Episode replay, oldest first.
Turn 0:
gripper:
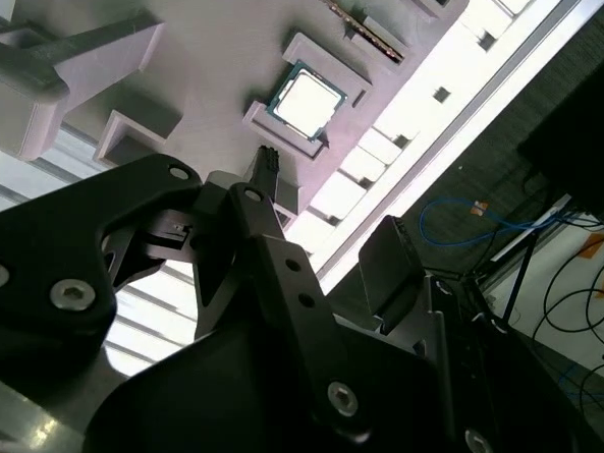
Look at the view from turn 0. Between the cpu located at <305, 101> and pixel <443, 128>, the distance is 10 centimeters.
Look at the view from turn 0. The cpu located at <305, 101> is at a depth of 25 centimeters.
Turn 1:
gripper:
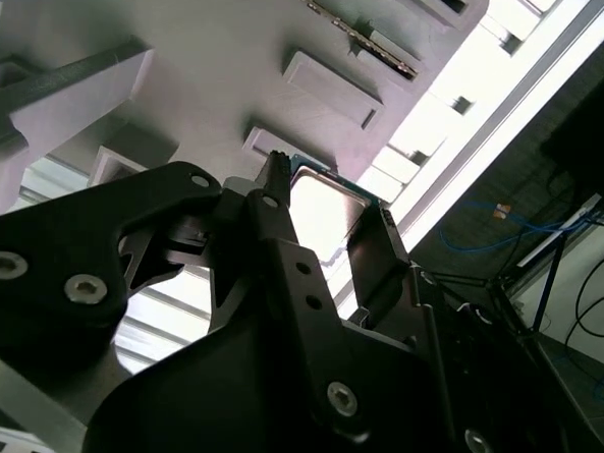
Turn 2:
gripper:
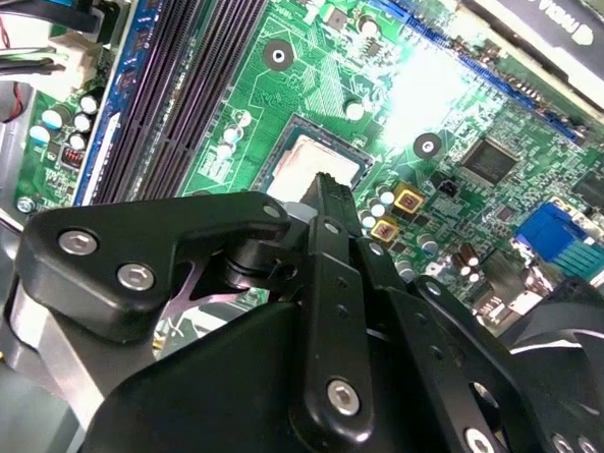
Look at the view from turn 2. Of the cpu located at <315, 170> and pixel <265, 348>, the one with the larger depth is the cpu located at <315, 170>.
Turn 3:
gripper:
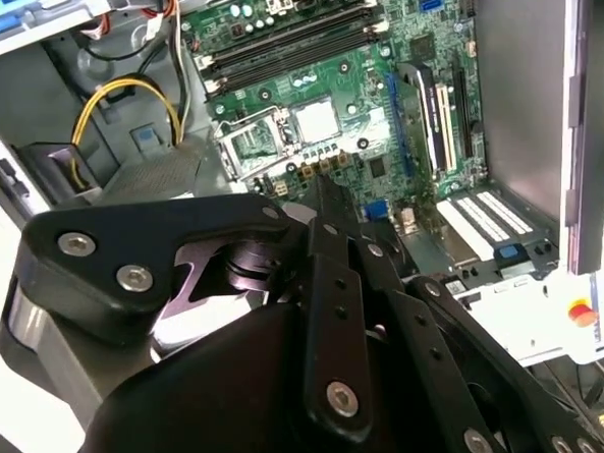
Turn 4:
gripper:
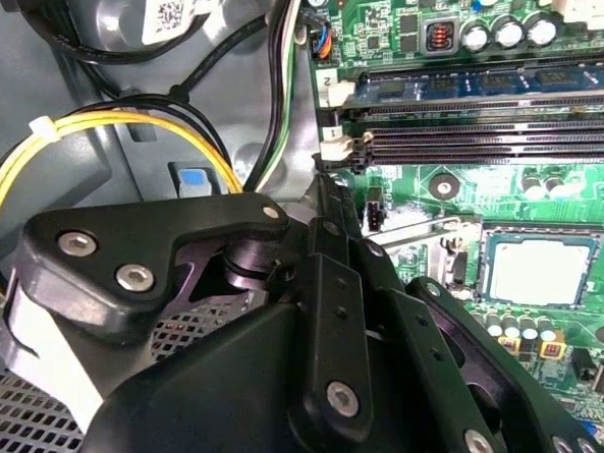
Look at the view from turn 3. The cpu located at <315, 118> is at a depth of 38 centimeters.
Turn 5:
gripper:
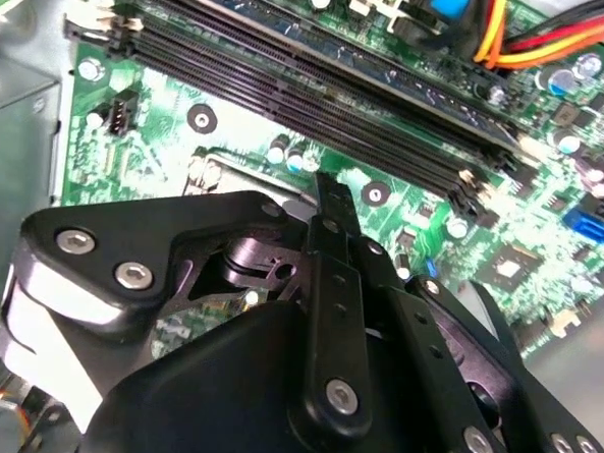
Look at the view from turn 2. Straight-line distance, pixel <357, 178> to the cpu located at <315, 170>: 2 centimeters.
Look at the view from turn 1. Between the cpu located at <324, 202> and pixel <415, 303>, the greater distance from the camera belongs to the cpu located at <324, 202>.
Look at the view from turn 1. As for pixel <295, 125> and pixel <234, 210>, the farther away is pixel <295, 125>.
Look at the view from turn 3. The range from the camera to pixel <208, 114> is 38 centimeters.
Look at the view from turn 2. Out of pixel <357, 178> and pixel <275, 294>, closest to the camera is pixel <275, 294>.
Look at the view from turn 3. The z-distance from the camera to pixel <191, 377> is 6 centimeters.
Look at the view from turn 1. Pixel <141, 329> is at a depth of 35 centimeters.
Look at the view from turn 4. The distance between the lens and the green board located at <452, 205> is 17 centimeters.
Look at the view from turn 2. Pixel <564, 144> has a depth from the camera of 18 centimeters.
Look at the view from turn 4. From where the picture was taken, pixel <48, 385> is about 7 centimeters away.
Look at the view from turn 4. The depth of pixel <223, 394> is 6 centimeters.
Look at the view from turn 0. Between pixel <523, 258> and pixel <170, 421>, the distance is 135 centimeters.
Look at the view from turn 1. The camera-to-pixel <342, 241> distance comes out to 16 centimeters.
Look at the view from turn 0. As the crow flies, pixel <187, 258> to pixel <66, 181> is 25 centimeters.
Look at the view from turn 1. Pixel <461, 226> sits 130 centimeters from the camera.
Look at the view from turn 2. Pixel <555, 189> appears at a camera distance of 19 centimeters.
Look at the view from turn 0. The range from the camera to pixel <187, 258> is 11 centimeters.
